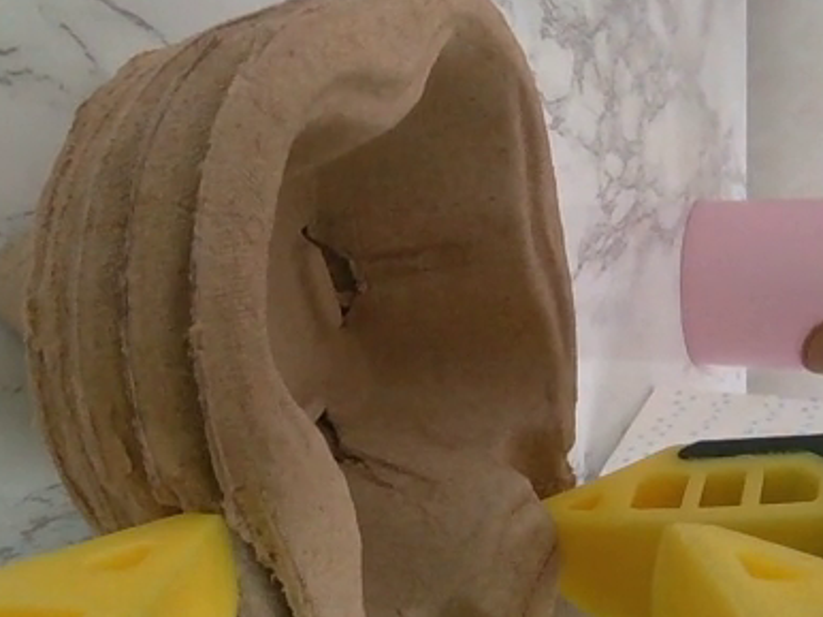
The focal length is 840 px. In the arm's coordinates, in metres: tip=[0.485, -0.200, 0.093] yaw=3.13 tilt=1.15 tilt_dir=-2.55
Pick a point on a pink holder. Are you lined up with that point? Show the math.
Pink holder: at (821, 285)
Where the gripper would land, going straight down: (15, 487)
Gap right in the picture ≈ 0.415 m
Gap up in the picture ≈ 0.052 m
Picture right, in the arm's axes = (cos(yaw), sin(yaw)) = (cos(3.13), sin(3.13)) = (-1.000, 0.012)
Picture up, in the arm's axes = (-sin(yaw), cos(yaw)) = (-0.012, -1.000)
Move = gap right × picture right + gap up × picture up = 0.415 × (-1.000, 0.012) + 0.052 × (-0.012, -1.000) = (-0.416, -0.047) m
Target = tip + move = (0.485, -0.200) + (-0.416, -0.047) = (0.069, -0.247) m
Length of the move = √((-0.416)² + (-0.047)²) = 0.419 m
Lined up (within 0.02 m)? 0.419 ≥ 0.02, so no
